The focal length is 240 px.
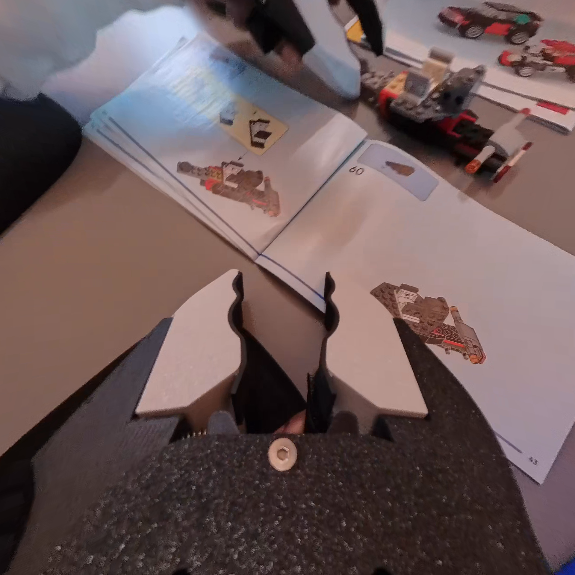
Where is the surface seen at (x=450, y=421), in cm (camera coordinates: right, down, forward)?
(4.1, 3.4, 6.0)

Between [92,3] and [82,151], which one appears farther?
[82,151]

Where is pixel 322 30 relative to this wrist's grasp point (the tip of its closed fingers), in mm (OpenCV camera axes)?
(24, -153, 7)

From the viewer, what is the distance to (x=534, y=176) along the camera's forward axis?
6.48 inches

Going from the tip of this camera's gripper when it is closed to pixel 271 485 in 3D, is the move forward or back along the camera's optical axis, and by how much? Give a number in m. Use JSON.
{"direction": "back", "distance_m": 0.099}

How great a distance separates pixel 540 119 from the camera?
0.575 ft

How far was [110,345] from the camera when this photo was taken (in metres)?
0.155

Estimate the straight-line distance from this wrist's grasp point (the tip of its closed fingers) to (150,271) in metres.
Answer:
0.096

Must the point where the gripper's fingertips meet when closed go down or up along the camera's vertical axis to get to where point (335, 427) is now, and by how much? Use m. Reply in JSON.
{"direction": "down", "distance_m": 0.042}

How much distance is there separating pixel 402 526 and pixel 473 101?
26.3 cm

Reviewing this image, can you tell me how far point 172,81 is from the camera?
0.696 ft

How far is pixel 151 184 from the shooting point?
0.608ft

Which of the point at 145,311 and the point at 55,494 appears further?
the point at 145,311

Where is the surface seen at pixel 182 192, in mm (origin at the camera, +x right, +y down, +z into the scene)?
(-79, -71, 181)

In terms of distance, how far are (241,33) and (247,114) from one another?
0.097 m

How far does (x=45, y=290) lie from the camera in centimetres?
16.9

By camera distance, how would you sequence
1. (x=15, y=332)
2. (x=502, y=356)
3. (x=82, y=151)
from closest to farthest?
(x=502, y=356)
(x=15, y=332)
(x=82, y=151)

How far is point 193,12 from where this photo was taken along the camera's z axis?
0.767ft

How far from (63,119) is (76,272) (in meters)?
0.129

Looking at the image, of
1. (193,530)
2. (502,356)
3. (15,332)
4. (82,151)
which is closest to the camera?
(193,530)

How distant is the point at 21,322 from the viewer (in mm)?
164

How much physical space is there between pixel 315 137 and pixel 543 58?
188 millimetres

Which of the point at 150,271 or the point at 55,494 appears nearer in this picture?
the point at 55,494

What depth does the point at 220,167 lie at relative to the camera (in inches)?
7.27

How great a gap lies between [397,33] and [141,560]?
33.0 centimetres

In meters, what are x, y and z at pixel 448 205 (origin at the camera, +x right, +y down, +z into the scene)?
(0.109, -0.056, 0.163)

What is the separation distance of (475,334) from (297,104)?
209mm
